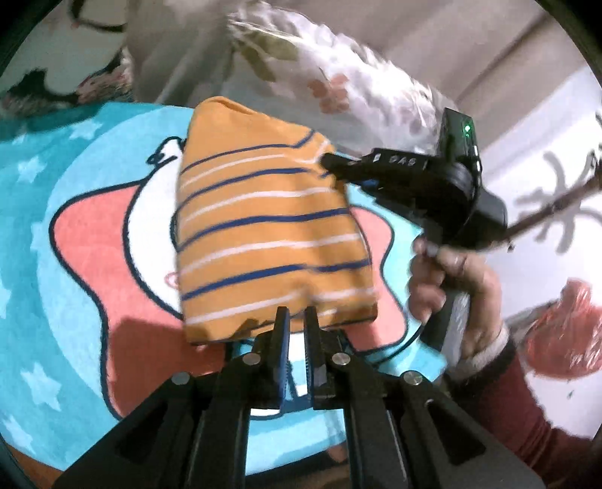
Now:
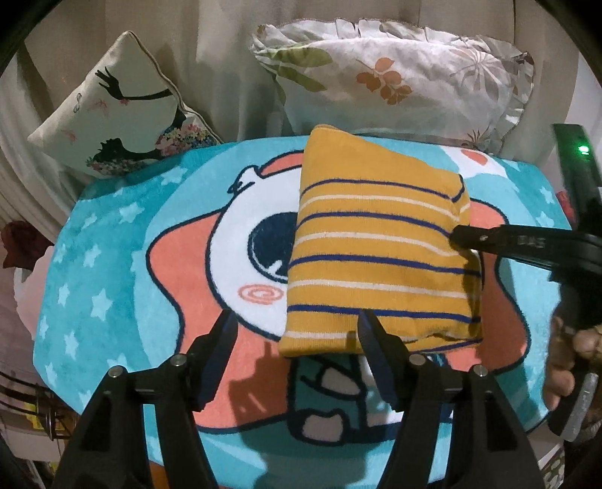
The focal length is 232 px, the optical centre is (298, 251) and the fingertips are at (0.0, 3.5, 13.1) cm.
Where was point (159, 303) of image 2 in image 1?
[72, 292]
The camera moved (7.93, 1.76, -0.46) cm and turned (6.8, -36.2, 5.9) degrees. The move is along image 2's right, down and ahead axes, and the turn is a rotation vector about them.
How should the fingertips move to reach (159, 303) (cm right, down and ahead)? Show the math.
In image 1: (72, 292)
Lens distortion: too large to triangulate
Depth ≈ 24.5 cm
Right of the camera ≈ -17.2 cm
Down from the camera ≈ 6.4 cm
Offset = (right, down, depth) - fingertips = (-17.2, 6.4, 24.5) - (0.0, 3.5, 13.1) = (-17.2, 2.9, 11.4) cm
Between the fingers? no
